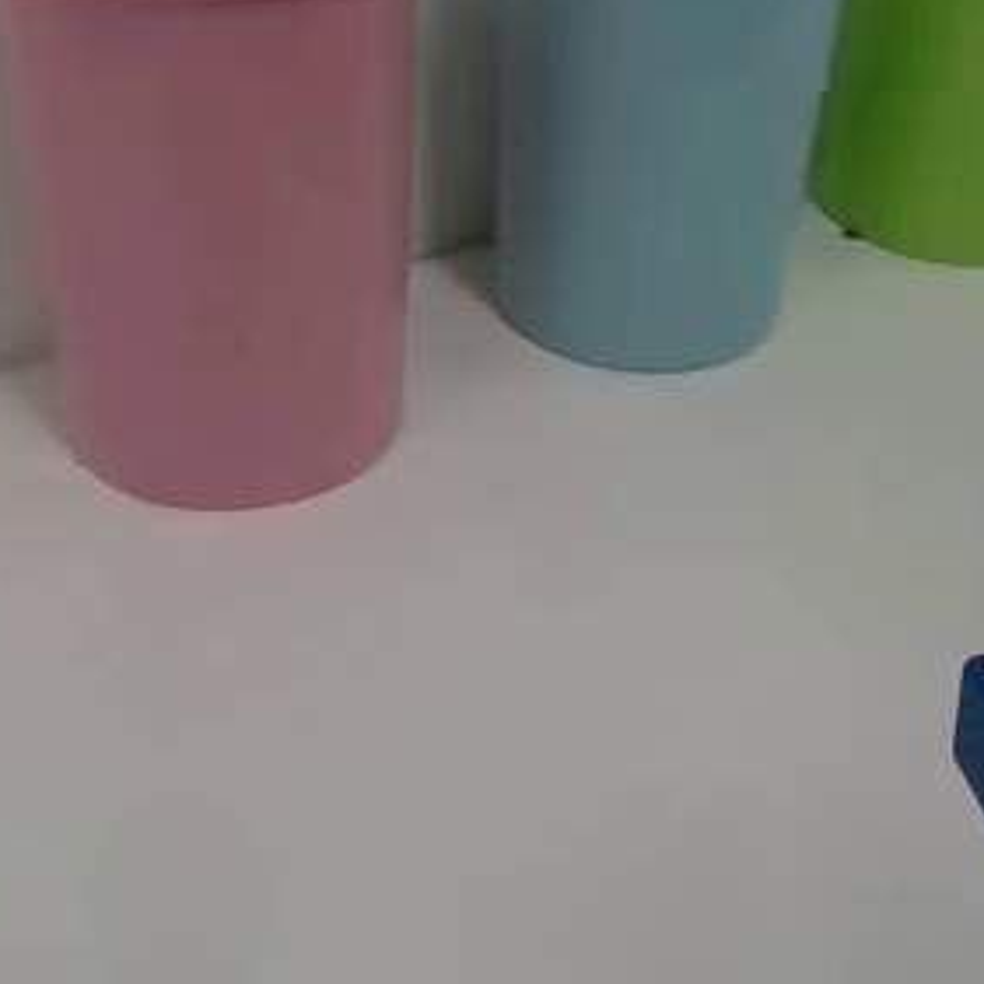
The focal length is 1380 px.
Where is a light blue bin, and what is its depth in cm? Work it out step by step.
Location: (667, 54)
Opposite edges: (501, 67), (810, 129)
Size in pixels = sqrt((810 - 501)^2 + (129 - 67)^2) = 315 px
Physical size ≈ 14.5 cm
Depth = focal length * physical size / size in pixels = 1380 * 14.5 / 315 = 63.5 cm
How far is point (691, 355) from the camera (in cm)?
66.7
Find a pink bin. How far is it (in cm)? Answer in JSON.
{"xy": [215, 131], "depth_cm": 48.3}
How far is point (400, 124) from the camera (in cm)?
54.5
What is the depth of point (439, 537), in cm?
56.5
